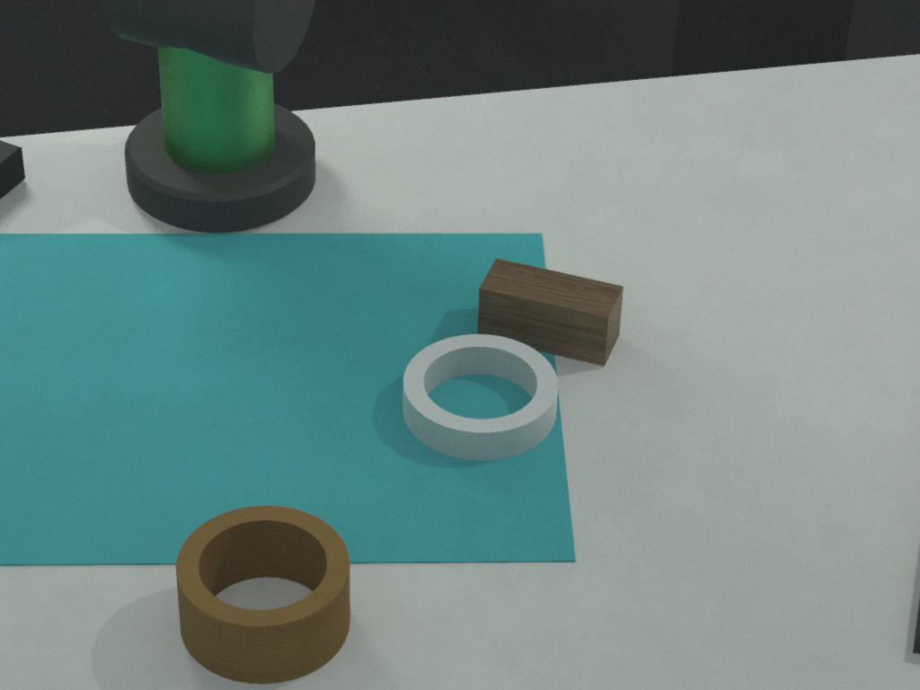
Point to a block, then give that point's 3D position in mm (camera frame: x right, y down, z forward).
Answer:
[551, 311], at (62, -23, 1586)

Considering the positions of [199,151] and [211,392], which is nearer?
[211,392]

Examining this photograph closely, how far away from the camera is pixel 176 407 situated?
155.5 centimetres

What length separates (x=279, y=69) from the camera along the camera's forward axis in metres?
1.66

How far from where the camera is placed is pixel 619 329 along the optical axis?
1623mm

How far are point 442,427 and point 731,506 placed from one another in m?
0.19

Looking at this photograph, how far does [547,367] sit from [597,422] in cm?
5.0

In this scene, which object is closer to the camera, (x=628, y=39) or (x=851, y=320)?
(x=851, y=320)

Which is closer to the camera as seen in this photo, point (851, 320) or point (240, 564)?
point (240, 564)

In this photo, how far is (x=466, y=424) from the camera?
1.51m

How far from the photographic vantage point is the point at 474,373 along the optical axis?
159.0cm

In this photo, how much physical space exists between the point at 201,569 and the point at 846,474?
432 millimetres

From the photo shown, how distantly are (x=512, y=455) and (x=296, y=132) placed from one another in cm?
36.5

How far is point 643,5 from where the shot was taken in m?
3.48

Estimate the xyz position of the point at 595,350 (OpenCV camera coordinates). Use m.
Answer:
(0.093, 0.004, 1.594)

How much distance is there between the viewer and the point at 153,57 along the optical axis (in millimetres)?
3337

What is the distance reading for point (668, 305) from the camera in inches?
65.28

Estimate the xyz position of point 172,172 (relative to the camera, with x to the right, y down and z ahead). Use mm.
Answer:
(-212, -127, 1711)
